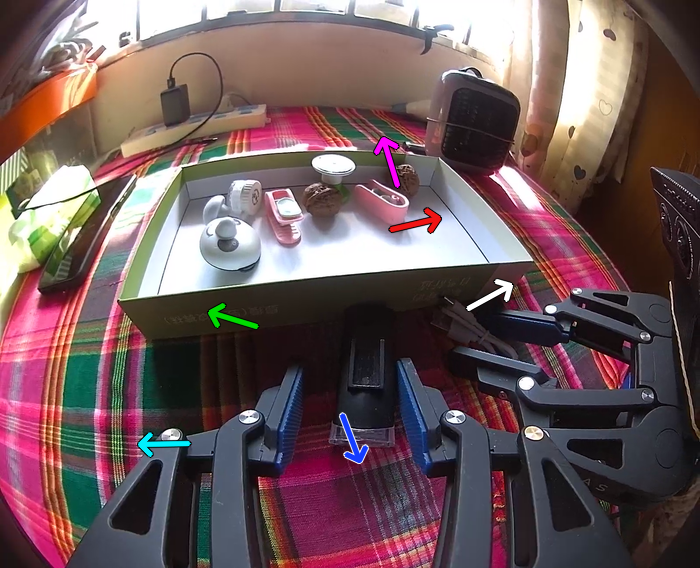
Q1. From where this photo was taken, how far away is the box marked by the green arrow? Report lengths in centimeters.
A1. 11.3 cm

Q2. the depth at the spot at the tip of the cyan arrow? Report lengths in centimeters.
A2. 8.8 cm

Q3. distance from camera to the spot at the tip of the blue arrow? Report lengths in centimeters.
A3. 10.3 cm

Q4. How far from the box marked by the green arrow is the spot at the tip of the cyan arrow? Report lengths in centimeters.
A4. 8.0 cm

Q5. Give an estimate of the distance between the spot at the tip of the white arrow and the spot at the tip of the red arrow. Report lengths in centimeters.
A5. 8.9 cm

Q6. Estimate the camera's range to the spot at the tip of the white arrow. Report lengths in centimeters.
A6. 16.2 cm

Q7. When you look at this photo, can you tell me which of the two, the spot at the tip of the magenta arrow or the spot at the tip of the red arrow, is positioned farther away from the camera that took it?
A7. the spot at the tip of the magenta arrow

